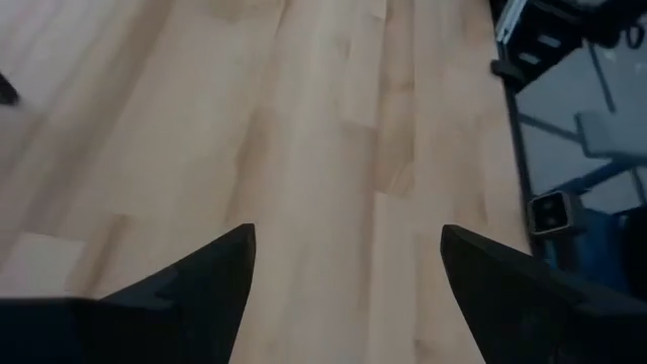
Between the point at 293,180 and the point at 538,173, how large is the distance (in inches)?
13.12

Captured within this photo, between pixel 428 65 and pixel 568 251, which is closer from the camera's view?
pixel 568 251

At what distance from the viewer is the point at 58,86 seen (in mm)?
283

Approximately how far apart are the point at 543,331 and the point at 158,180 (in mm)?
285

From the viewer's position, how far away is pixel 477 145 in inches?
16.43

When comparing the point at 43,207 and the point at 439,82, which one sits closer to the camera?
the point at 43,207

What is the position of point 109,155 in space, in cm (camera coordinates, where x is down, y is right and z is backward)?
(-2.5, -18.2, -27.4)

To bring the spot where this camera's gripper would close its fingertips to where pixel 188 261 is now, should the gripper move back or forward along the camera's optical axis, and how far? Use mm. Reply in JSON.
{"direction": "back", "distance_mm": 37}

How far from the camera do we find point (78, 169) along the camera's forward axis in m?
0.262

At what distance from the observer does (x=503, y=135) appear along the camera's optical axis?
44.1cm

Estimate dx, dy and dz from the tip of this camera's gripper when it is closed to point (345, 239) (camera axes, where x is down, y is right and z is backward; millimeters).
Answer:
(32, 8, -201)

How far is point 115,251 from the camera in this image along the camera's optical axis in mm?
248

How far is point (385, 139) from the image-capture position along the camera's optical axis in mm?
374

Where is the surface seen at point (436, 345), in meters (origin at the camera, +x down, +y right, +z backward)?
(0.146, 0.100, -0.296)

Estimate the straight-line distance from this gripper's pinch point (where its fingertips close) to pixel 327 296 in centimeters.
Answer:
19.1

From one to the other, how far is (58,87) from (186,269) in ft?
1.032

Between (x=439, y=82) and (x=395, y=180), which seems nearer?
(x=395, y=180)

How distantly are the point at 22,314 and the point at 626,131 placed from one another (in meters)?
0.825

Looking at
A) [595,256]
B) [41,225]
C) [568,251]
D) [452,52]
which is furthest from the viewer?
[595,256]

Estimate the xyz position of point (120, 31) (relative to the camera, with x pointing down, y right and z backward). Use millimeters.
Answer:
(-153, -205, -324)

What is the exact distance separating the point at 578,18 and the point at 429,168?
1.664 ft

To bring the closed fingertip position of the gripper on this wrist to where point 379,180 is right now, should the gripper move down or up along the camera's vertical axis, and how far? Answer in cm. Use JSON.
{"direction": "up", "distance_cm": 2.4}

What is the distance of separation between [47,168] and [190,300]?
0.913ft

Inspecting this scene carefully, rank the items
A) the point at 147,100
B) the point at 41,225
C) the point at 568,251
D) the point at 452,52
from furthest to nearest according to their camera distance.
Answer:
the point at 452,52 > the point at 568,251 > the point at 147,100 > the point at 41,225

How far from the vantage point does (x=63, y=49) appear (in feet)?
0.980

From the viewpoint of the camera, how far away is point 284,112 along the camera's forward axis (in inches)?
13.61

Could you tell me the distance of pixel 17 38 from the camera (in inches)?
11.40
